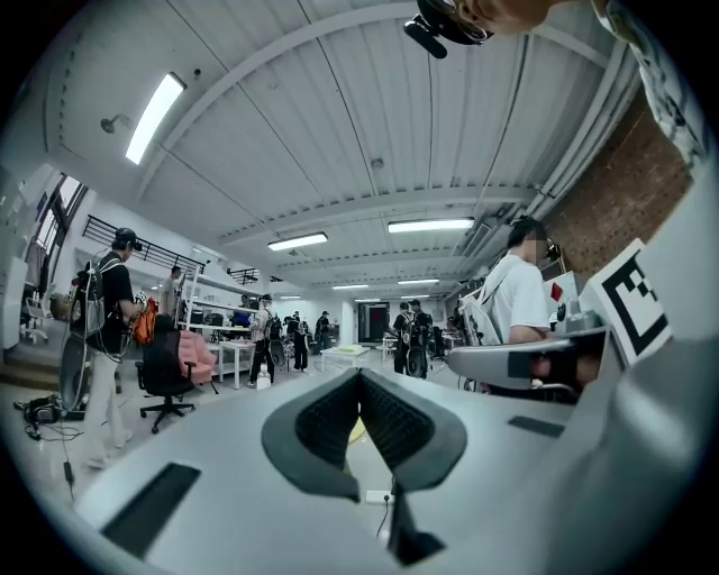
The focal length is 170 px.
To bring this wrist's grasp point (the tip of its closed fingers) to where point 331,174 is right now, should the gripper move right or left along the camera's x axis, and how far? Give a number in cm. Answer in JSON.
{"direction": "left", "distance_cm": 35.2}

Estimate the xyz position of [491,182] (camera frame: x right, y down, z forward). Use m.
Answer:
(1.707, -1.374, 1.678)

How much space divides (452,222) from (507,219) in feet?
3.640

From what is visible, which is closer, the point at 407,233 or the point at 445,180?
the point at 445,180

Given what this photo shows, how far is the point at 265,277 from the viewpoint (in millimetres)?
4235

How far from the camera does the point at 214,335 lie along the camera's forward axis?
3.575m

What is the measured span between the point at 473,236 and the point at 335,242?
2.785 meters

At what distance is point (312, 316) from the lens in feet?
17.503

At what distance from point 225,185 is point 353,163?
1763mm

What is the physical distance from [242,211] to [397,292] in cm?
444.4

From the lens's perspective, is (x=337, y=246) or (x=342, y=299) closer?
(x=337, y=246)

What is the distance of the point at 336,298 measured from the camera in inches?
207.61

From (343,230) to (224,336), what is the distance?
4.291 metres

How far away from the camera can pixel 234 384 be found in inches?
89.46

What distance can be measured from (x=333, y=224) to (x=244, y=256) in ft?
8.487

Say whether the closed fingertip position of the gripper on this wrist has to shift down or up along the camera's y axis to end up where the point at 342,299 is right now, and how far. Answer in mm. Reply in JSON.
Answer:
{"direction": "down", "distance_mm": 316}

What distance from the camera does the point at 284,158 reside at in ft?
5.004

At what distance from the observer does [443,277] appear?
470.1 cm

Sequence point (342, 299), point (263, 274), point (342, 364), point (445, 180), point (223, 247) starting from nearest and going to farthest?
point (445, 180) < point (342, 364) < point (223, 247) < point (263, 274) < point (342, 299)

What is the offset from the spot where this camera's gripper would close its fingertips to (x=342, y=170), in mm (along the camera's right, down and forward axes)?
(-225, -1425, 1633)

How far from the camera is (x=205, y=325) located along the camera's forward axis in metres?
2.275

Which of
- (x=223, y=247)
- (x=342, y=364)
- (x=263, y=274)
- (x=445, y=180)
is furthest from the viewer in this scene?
(x=263, y=274)

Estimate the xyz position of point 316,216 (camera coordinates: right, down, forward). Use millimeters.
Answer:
(-655, -1054, 2353)

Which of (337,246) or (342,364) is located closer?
(342,364)

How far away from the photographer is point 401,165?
1659mm

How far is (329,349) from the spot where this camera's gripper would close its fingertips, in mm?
2765

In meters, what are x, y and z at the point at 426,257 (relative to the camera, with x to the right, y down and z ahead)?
(1.499, -0.680, 3.701)
